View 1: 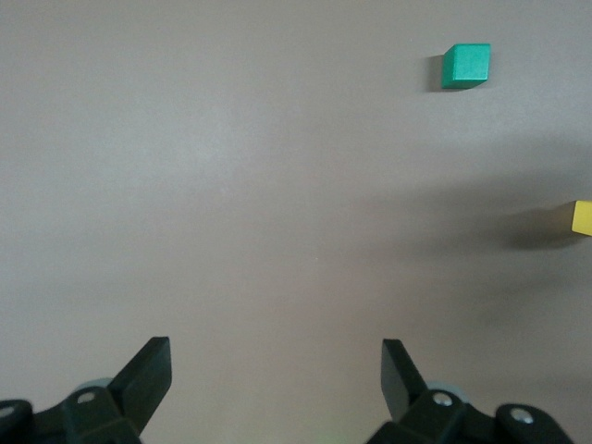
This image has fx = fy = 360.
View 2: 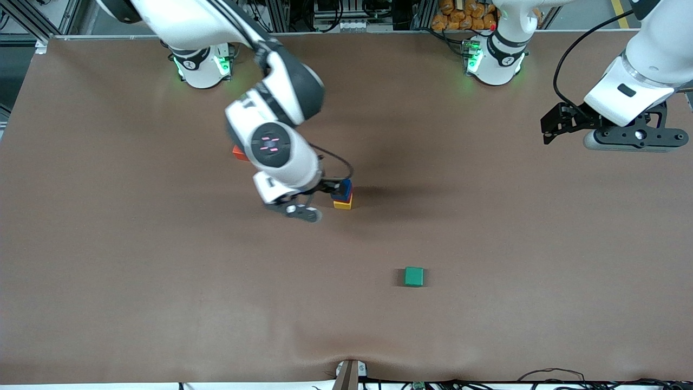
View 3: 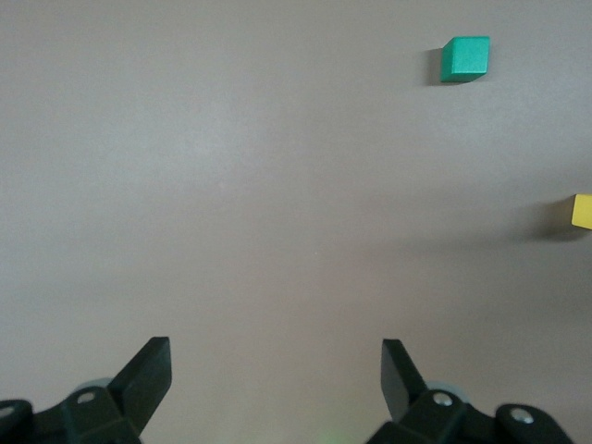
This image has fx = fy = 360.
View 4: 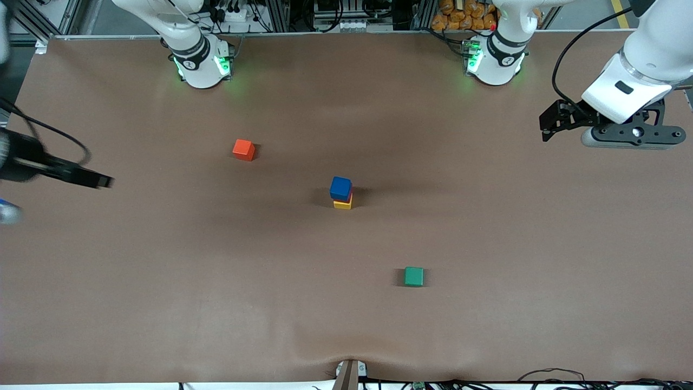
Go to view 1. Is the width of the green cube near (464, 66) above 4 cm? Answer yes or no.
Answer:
Yes.
